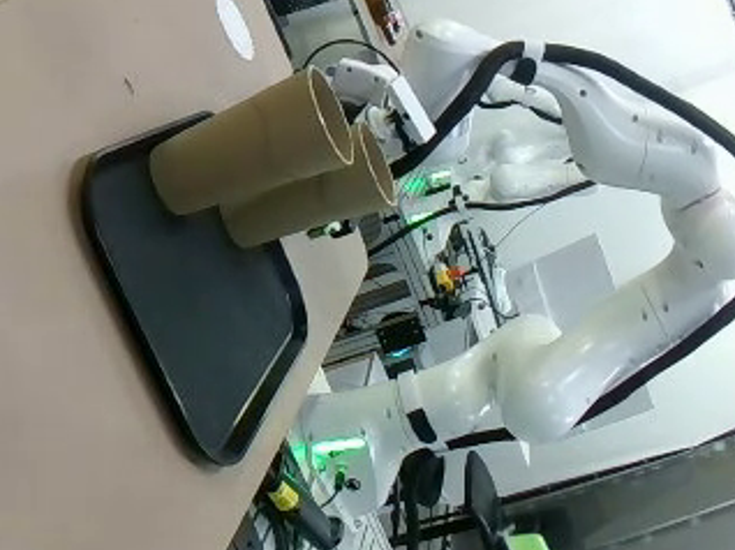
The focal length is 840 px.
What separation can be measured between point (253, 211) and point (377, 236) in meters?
1.872

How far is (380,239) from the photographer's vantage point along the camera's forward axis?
2630mm

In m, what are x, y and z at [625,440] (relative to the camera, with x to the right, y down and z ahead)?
(1.237, 0.779, 3.828)

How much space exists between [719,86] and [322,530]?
3.067m

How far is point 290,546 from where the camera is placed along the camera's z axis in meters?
1.026

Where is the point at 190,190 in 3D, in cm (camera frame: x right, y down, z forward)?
(-14.5, -7.0, 67.7)

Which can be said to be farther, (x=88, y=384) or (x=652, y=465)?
(x=652, y=465)

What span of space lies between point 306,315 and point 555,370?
1.182 ft

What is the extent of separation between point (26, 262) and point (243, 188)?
226 millimetres

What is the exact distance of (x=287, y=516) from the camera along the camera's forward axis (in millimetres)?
1016

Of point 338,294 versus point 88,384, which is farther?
point 338,294

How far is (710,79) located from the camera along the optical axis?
338.9 centimetres

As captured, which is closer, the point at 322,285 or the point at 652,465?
the point at 322,285

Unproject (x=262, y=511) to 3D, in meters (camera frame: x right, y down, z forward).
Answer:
(-0.126, 0.292, 0.998)

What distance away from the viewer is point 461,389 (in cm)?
114.8

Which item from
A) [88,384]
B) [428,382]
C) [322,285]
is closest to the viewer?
[88,384]

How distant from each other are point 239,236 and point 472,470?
278.6 centimetres

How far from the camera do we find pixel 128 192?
63.3 cm

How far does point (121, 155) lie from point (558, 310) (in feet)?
7.310

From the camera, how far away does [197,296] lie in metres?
0.692

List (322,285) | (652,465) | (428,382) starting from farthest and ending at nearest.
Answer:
(652,465) > (428,382) > (322,285)

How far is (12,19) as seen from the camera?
0.550m

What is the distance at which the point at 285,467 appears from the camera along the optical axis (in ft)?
3.338
